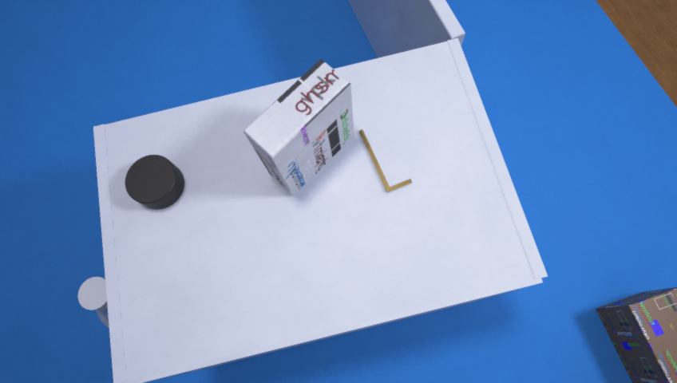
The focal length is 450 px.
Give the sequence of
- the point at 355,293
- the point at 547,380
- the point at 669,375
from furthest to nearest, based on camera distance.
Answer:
the point at 547,380 → the point at 669,375 → the point at 355,293

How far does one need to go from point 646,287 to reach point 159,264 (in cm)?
57.3

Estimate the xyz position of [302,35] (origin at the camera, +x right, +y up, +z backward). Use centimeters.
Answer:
(-5.6, 24.5, -71.2)

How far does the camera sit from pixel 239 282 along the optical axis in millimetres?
360

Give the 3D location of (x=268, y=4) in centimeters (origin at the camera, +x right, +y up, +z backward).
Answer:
(-11.3, 30.2, -73.3)

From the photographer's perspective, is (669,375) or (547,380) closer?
(669,375)

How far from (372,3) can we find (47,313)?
1.970 feet

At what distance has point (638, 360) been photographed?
1.678 feet

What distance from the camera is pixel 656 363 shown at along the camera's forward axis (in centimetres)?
48.0

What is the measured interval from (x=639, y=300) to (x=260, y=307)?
42.2 cm

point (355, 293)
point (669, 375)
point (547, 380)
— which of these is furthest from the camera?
point (547, 380)

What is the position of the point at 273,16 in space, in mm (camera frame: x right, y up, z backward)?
(-104, 280, -726)

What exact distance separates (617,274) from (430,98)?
0.378 meters

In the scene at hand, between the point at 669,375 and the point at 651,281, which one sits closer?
the point at 669,375

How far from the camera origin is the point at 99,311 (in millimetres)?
442

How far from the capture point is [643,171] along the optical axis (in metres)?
0.615

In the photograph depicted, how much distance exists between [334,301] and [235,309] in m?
0.078

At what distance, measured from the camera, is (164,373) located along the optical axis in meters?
0.344

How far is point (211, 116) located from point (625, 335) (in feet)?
1.680

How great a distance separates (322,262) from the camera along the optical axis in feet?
1.184

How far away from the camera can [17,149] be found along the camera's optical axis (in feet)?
2.242

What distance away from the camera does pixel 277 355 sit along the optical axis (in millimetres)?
574
